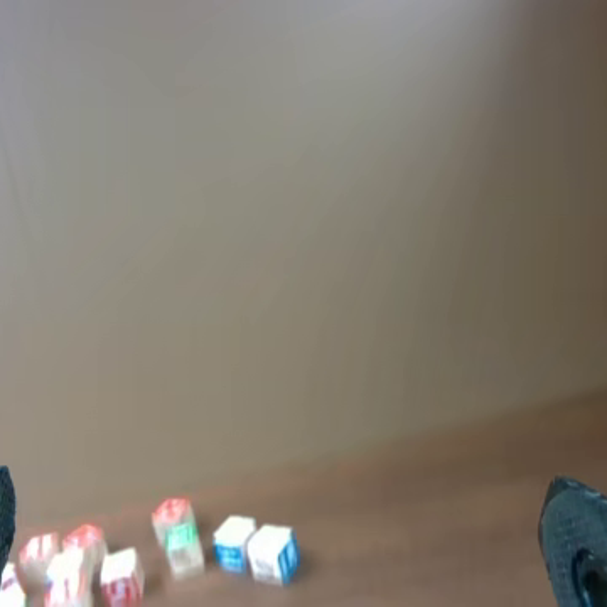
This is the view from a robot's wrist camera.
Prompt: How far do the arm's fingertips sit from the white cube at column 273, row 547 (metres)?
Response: Distance is 0.402 meters.

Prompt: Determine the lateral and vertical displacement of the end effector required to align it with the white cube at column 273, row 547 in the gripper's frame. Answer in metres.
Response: You'd move 0.005 meters to the left and 0.307 meters down.

